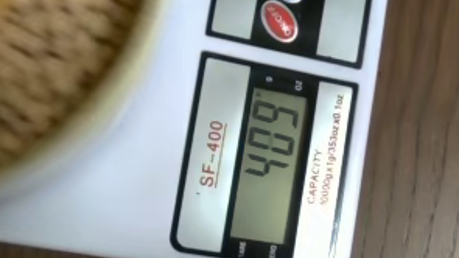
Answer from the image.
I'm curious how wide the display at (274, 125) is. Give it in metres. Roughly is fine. About 0.02 m
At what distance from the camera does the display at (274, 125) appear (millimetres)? About 175 mm
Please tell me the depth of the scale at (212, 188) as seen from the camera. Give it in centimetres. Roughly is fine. About 17 cm
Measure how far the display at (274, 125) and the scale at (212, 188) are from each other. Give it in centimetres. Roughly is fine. About 3 cm
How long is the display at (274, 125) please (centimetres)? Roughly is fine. About 5 cm
